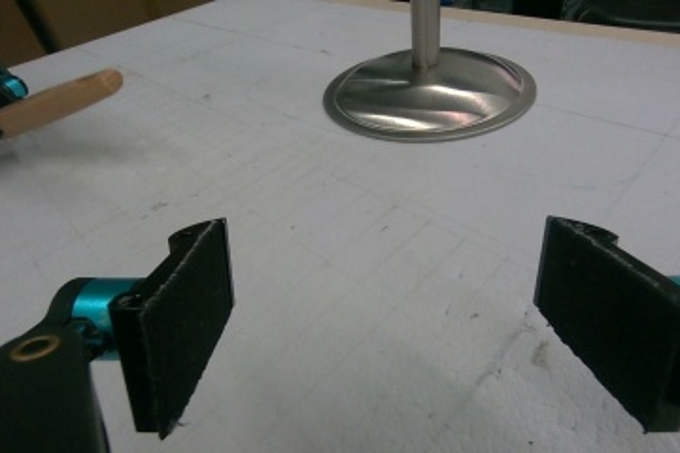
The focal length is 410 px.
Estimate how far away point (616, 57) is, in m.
0.299
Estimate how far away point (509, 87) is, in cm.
26.9
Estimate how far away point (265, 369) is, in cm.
14.7
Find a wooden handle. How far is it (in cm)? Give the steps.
Pixel: (70, 97)
Edge pixels: (51, 87), (62, 115)
Size in pixels = √((62 − 51)² + (115 − 87)²) = 30 px
Real size ≈ 1.8 cm
Depth = focal length × real size ÷ size in pixels = 410 × 1.8 ÷ 30 = 24.6 cm
